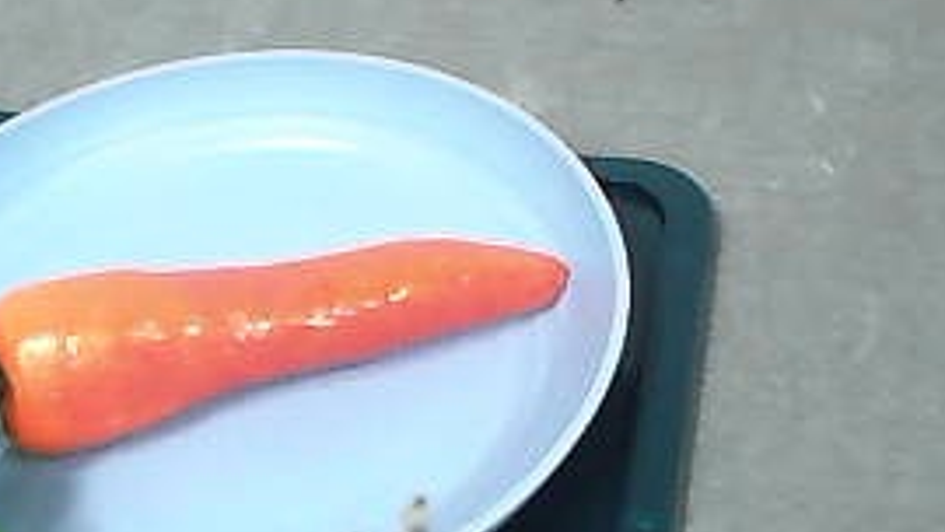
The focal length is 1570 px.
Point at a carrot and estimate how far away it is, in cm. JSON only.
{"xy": [103, 351], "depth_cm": 35.3}
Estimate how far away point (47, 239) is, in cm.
42.7
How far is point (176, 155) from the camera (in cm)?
44.2
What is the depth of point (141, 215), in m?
0.432
